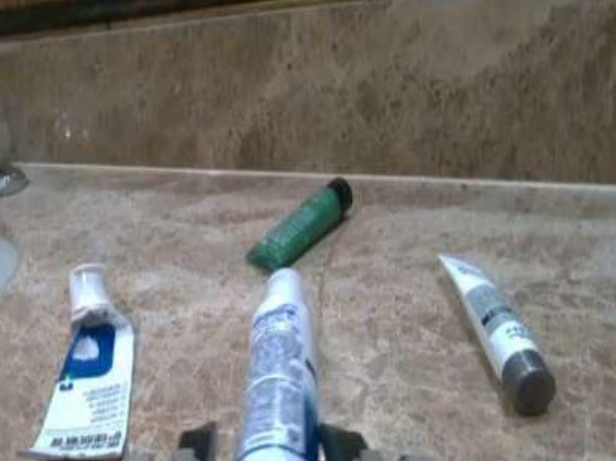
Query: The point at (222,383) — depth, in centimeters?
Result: 28.7 cm
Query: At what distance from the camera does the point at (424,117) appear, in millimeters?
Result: 462 mm
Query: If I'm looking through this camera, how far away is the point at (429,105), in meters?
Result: 0.458 m
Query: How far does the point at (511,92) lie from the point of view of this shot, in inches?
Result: 17.1 in
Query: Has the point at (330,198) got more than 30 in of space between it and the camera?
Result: No
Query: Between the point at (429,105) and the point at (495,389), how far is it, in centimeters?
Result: 23.9 cm
